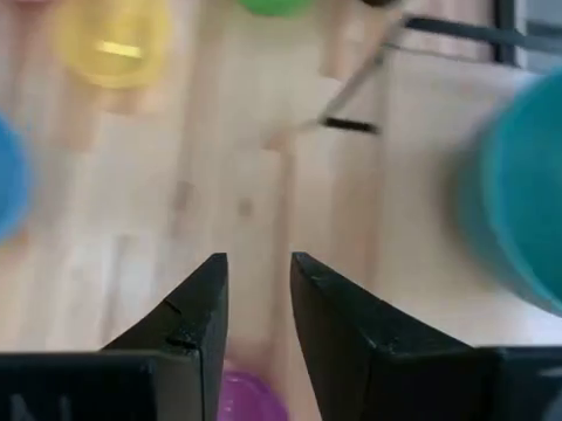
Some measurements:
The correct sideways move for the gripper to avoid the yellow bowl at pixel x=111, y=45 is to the right.
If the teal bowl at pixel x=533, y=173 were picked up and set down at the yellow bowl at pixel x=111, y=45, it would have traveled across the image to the left.
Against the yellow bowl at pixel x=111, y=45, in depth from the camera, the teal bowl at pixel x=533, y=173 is closer.
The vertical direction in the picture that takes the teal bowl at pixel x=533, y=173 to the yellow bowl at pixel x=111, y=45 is up.
